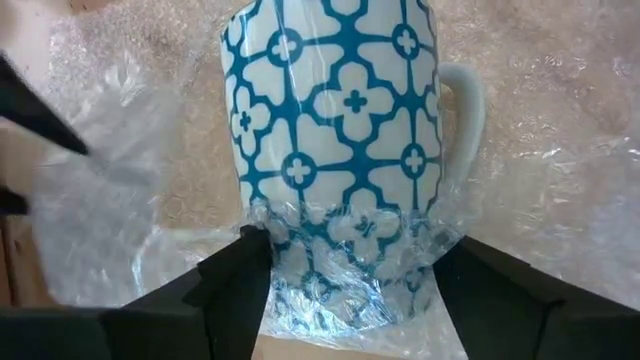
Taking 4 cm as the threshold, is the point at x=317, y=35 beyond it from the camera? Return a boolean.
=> true
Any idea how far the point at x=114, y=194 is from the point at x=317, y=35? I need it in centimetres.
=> approximately 19.3 cm
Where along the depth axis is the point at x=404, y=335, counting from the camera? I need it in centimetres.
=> approximately 14.5 cm
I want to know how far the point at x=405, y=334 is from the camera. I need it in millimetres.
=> approximately 145 mm
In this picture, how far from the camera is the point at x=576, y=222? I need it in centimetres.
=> approximately 13.3 cm
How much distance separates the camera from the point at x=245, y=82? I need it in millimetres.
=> approximately 90 mm
